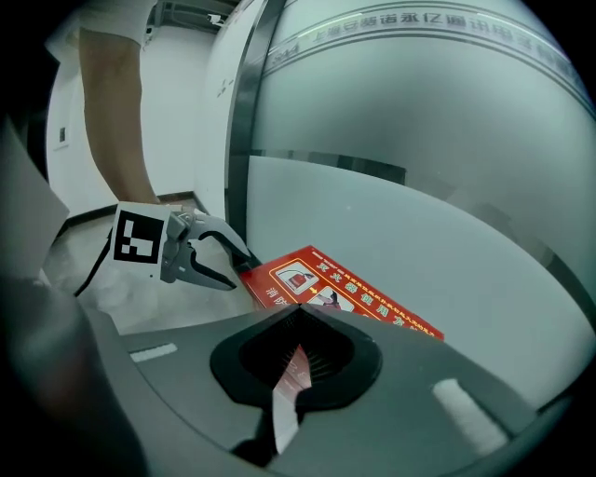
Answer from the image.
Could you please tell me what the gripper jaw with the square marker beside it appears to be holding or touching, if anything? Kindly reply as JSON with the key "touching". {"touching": "corner of a flat red sign with printed text"}
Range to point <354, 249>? about 40.0 cm
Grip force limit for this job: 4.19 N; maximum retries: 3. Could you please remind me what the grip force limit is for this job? The grip force limit for this job is 4.19 N.
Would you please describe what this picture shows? A fisheye view shows a gripper with a black-and-white marker at the corner of a red sign with Chinese text, next to a frosted glass panel, with a person's bare arm at the upper left.
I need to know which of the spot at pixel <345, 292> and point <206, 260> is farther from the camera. point <206, 260>
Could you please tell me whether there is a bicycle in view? No, there isn't.
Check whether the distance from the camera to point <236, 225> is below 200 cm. yes
